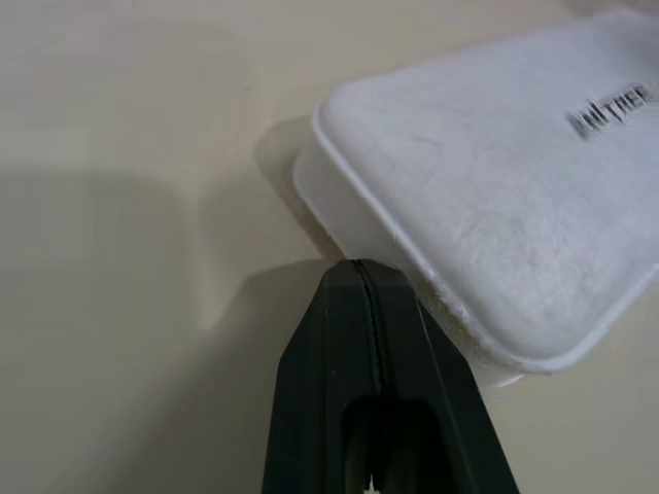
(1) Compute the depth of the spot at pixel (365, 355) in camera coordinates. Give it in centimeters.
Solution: roughly 6.2 centimeters
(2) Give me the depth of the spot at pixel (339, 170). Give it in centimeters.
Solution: roughly 9.2 centimeters
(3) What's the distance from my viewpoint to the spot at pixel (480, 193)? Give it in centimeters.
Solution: roughly 8.8 centimeters
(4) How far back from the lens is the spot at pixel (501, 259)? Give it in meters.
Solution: roughly 0.081 meters
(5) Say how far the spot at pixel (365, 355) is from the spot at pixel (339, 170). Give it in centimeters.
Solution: roughly 4.5 centimeters
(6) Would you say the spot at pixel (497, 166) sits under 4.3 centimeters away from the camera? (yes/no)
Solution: no
